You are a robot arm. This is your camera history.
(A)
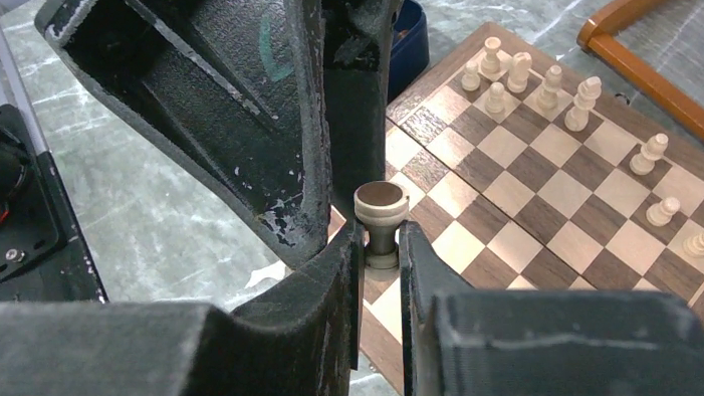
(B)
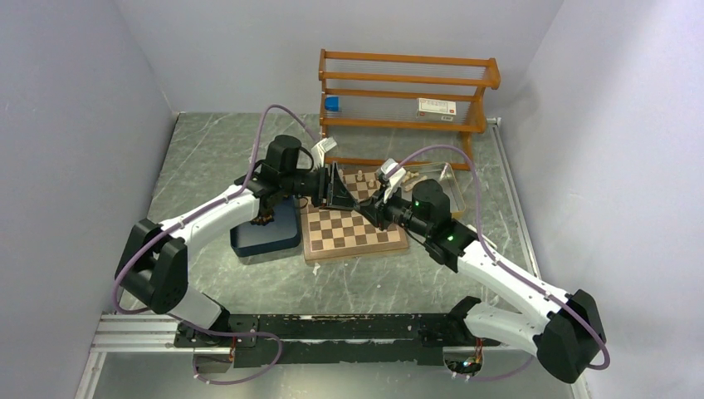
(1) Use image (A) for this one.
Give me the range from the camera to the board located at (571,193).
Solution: 0.333 m
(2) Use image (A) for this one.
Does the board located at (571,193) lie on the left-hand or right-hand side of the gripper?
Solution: Right
